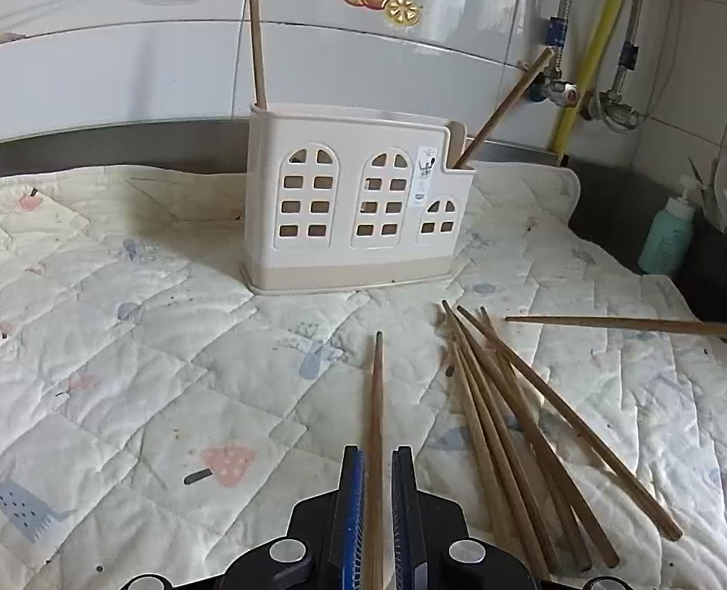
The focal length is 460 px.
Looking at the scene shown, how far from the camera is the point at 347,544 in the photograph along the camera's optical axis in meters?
0.07

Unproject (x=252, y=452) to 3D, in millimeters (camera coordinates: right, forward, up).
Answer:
(-57, 221, -80)

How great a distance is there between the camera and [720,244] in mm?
487

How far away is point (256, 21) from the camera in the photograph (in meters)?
0.32

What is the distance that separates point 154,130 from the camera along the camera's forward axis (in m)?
0.41

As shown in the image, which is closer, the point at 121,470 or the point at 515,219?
the point at 121,470

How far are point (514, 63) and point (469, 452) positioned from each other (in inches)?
20.42

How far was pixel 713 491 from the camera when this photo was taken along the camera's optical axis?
0.22 metres

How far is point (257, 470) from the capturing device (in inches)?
8.31

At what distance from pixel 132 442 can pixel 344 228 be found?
0.22 metres

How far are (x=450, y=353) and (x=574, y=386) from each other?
0.316 feet

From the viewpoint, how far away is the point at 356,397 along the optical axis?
0.27 meters

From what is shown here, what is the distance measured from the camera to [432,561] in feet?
0.22

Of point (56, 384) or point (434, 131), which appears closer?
point (56, 384)

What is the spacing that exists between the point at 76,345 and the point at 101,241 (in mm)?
174

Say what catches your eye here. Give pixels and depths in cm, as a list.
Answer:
- quilted mat [78,384]: 24.0 cm

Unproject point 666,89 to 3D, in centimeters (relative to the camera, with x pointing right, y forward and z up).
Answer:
(50.6, 60.5, 36.8)

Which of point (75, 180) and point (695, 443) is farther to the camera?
point (75, 180)
